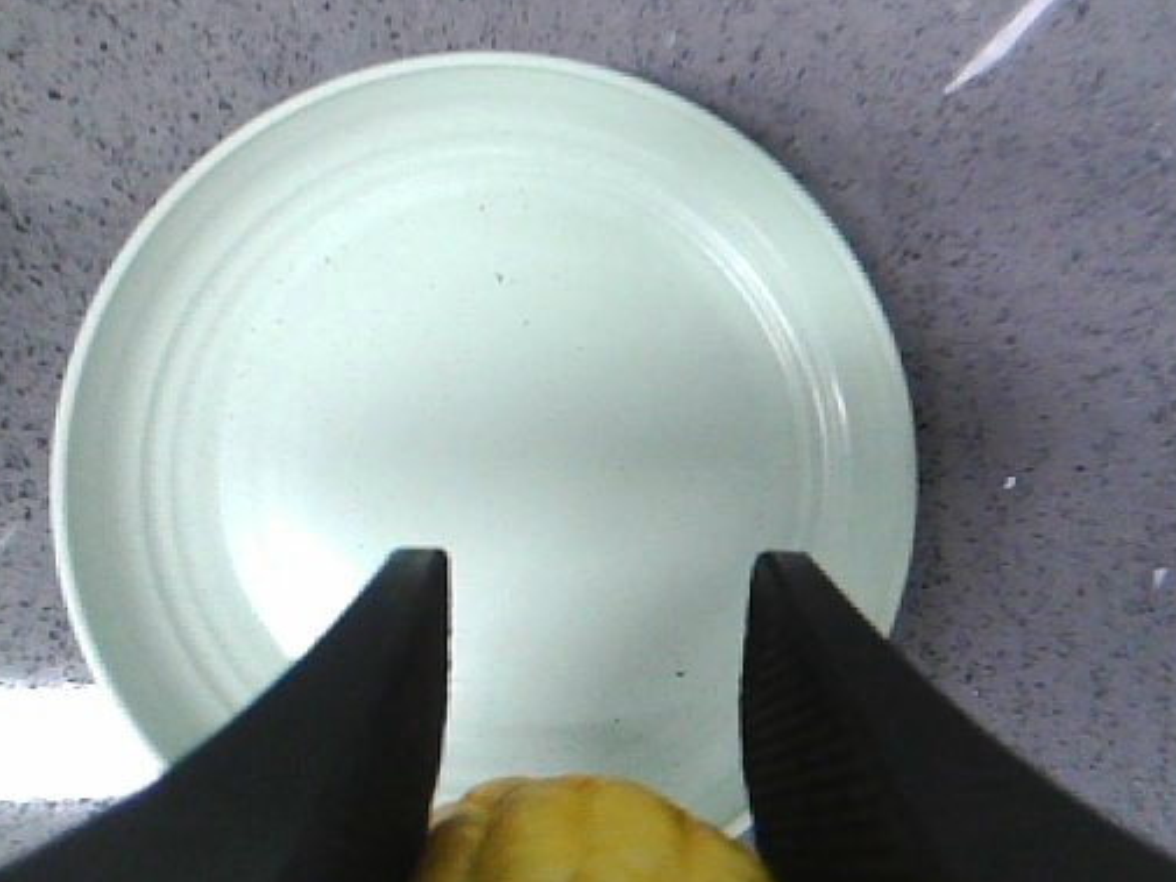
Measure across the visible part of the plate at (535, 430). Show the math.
True size ≈ 19.7 cm
Edges: (67, 384), (913, 468)
Apparent size = √((913 − 67)² + (468 − 384)²) = 850 px
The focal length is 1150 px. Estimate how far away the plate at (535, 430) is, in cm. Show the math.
Depth = focal length × true size ÷ apparent size = 1150 × 19.7 ÷ 850 = 26.7 cm
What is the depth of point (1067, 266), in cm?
32.3
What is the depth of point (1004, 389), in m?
0.317
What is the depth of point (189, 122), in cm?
29.7
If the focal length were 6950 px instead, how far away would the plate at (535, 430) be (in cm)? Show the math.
Depth = focal length × true size ÷ apparent size = 6950 × 19.7 ÷ 850 = 161.1 cm
